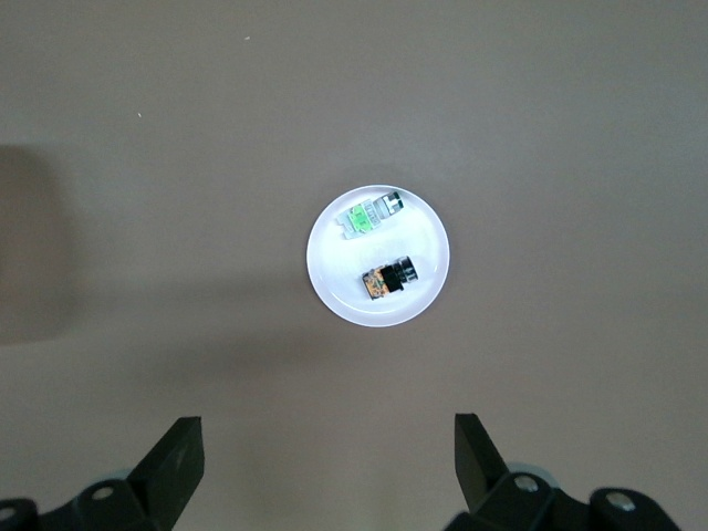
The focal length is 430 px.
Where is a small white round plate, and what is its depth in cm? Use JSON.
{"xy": [414, 232], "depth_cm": 56.4}
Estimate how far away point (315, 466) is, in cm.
60.6
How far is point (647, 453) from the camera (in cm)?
61.5
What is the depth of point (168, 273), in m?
0.566
